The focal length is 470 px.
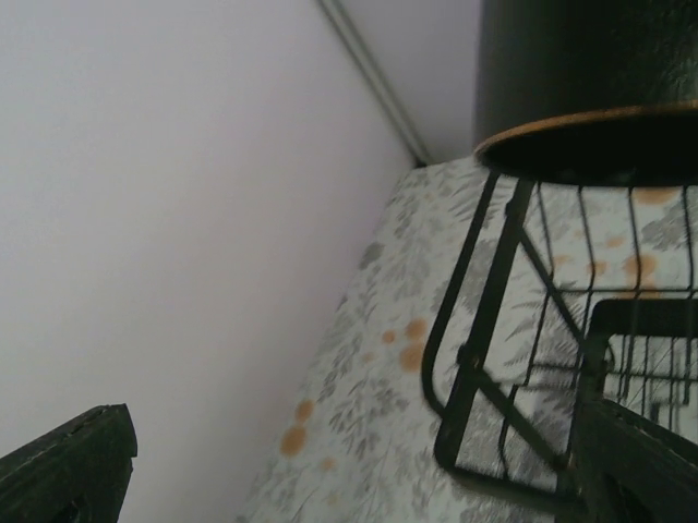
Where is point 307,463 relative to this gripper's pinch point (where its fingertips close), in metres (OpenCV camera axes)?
(-0.049, 0.198, 0.445)

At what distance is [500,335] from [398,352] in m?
0.125

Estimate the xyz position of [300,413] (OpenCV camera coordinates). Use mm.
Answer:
(-62, 193, 599)

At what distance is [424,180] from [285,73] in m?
0.290

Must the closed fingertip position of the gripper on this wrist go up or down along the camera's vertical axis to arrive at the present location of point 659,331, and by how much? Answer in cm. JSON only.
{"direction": "down", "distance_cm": 2.4}

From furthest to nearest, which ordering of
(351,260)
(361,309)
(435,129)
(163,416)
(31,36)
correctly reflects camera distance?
(435,129), (351,260), (361,309), (163,416), (31,36)

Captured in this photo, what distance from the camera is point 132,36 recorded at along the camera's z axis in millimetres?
485

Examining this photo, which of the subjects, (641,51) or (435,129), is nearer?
(641,51)

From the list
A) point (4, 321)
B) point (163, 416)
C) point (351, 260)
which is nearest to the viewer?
point (4, 321)

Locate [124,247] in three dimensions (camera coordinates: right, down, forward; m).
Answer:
(-0.225, -0.014, 0.468)

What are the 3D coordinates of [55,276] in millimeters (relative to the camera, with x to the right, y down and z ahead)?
(-265, 13, 419)

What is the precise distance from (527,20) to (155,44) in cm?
51.1

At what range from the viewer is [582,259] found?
518 mm

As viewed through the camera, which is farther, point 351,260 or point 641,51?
point 351,260

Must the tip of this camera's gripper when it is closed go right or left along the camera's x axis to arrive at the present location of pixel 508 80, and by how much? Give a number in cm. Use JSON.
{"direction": "right", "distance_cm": 3.4}

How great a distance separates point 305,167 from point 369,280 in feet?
0.618

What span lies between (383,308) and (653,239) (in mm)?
322

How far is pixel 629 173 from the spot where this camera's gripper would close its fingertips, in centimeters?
11.8

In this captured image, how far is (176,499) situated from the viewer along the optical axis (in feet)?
1.619

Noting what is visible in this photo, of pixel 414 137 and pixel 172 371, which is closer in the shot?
pixel 172 371

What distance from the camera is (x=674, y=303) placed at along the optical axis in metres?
0.372

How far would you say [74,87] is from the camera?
1.445 feet

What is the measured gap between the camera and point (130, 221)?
18.63 inches

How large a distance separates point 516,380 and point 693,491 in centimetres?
42.9

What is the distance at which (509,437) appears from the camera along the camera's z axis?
0.440m

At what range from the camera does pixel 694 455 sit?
67mm

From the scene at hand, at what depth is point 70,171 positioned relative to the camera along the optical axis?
0.434m
